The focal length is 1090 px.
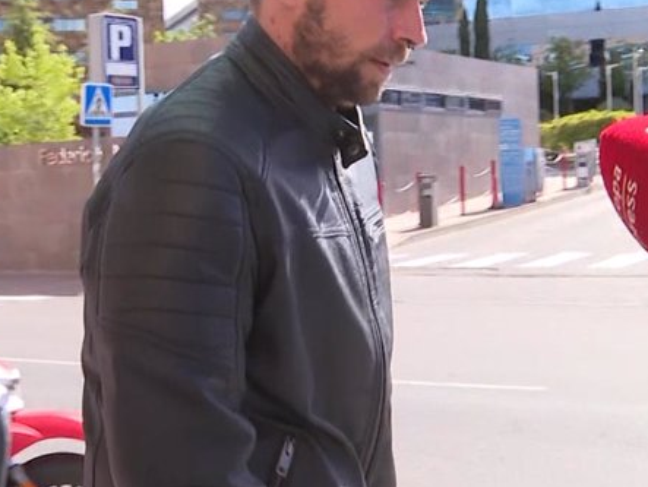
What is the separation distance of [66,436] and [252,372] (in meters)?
2.31

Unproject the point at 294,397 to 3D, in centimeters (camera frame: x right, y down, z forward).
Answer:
(-4, 24, 169)

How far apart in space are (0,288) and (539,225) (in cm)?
1170

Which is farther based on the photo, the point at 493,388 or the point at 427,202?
the point at 427,202

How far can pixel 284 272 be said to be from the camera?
1671 millimetres

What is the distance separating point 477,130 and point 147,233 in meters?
31.4

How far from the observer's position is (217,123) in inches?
65.8

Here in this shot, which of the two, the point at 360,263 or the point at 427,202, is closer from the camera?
the point at 360,263

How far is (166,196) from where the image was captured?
1615mm

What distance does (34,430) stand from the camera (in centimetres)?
380

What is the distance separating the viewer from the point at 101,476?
6.03 ft

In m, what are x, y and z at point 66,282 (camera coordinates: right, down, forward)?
(-4.14, 0.63, 17.68)

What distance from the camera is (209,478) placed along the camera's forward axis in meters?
1.56

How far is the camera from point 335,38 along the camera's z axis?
1808 mm

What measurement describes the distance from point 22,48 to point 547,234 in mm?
37868

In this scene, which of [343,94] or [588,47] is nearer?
[343,94]

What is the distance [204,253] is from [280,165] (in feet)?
0.68

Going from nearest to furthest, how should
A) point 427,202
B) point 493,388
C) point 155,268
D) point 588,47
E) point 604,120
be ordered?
point 155,268 → point 493,388 → point 427,202 → point 604,120 → point 588,47

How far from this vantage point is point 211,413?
5.18 feet

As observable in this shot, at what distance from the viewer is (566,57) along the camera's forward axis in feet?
221

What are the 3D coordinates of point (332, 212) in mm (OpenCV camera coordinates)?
(14, -51, 1797)

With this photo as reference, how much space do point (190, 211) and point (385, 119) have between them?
993 inches

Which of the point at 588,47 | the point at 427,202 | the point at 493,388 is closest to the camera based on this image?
the point at 493,388
